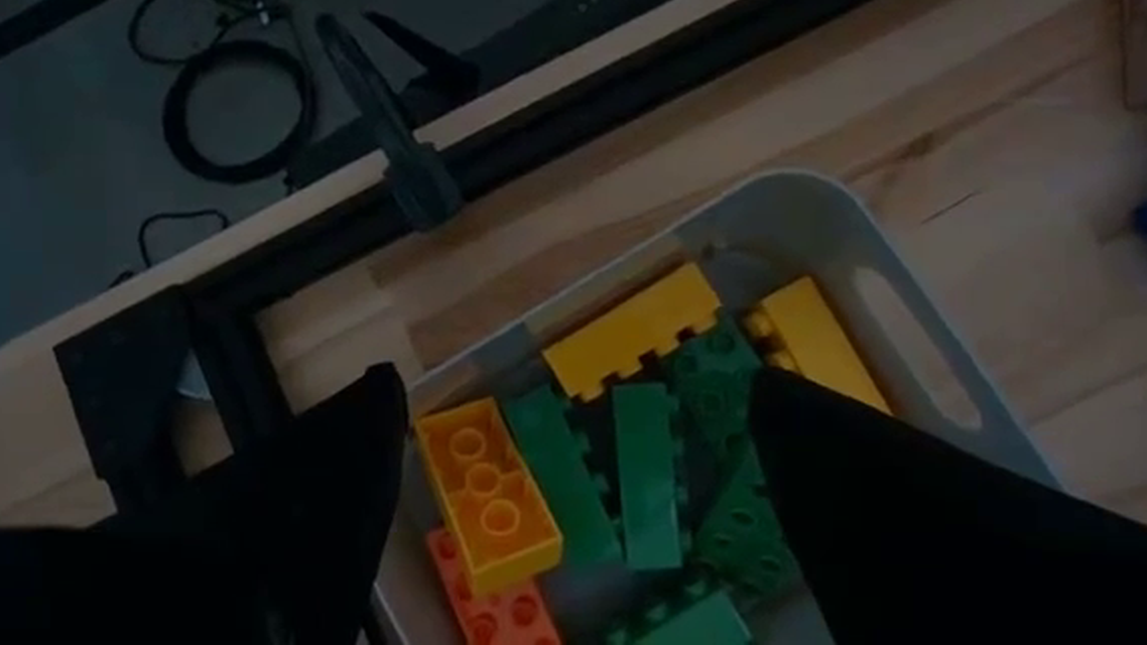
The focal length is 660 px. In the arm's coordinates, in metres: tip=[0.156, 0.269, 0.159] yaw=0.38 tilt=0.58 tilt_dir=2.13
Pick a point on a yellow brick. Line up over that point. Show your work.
Yellow brick: pixel (797, 329)
Going straight down, the gripper lands at: (602, 418)
Error right in the picture ≈ 0.068 m
Error up in the picture ≈ 0.029 m
Picture right, in the arm's axes = (cos(yaw), sin(yaw)) = (cos(0.38), sin(0.38)) = (0.929, 0.371)
Picture up, in the arm's axes = (-sin(yaw), cos(yaw)) = (-0.371, 0.929)
Move = error right × picture right + error up × picture up = 0.068 × (0.929, 0.371) + 0.029 × (-0.371, 0.929) = (0.052, 0.052) m
Goal = tip + move = (0.156, 0.269) + (0.052, 0.052) = (0.208, 0.321) m
Length of the move = √(0.052² + 0.052²) = 0.074 m
Already lined up (within 0.02 m)? 0.074 ≥ 0.02, so no
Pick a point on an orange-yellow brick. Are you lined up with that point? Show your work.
Orange-yellow brick: pixel (496, 514)
Going straight down, the gripper lands at: (602, 418)
Error right in the picture ≈ -0.035 m
Error up in the picture ≈ -0.032 m
Picture right, in the arm's axes = (cos(yaw), sin(yaw)) = (cos(0.38), sin(0.38)) = (0.929, 0.371)
Picture up, in the arm's axes = (-sin(yaw), cos(yaw)) = (-0.371, 0.929)
Move = error right × picture right + error up × picture up = -0.035 × (0.929, 0.371) + (-0.032) × (-0.371, 0.929) = (-0.021, -0.043) m
Goal = tip + move = (0.156, 0.269) + (-0.021, -0.043) = (0.135, 0.226) m
Length of the move = √((-0.021)² + (-0.043)²) = 0.048 m
Lined up (within 0.02 m)? 0.048 ≥ 0.02, so no
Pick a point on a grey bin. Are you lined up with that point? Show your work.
Grey bin: pixel (789, 228)
Going straight down, the gripper lands at: (602, 418)
Error right in the picture ≈ 0.065 m
Error up in the picture ≈ 0.062 m
Picture right, in the arm's axes = (cos(yaw), sin(yaw)) = (cos(0.38), sin(0.38)) = (0.929, 0.371)
Picture up, in the arm's axes = (-sin(yaw), cos(yaw)) = (-0.371, 0.929)
Move = error right × picture right + error up × picture up = 0.065 × (0.929, 0.371) + 0.062 × (-0.371, 0.929) = (0.037, 0.082) m
Goal = tip + move = (0.156, 0.269) + (0.037, 0.082) = (0.193, 0.351) m
Length of the move = √(0.037² + 0.082²) = 0.090 m
Lined up (within 0.02 m)? 0.090 ≥ 0.02, so no
